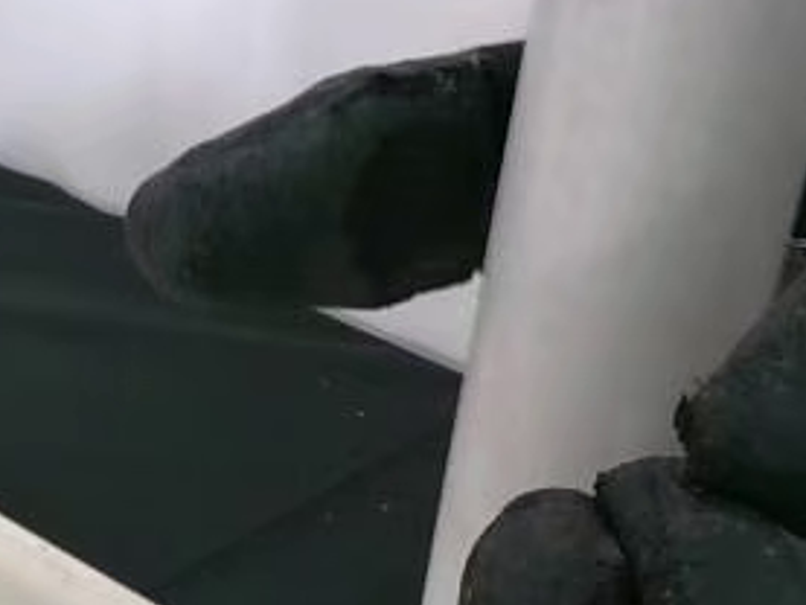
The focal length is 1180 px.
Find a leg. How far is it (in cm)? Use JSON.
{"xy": [670, 74], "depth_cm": 12.3}
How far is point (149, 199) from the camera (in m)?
0.132
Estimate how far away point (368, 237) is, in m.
0.143
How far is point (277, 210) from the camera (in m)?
0.133
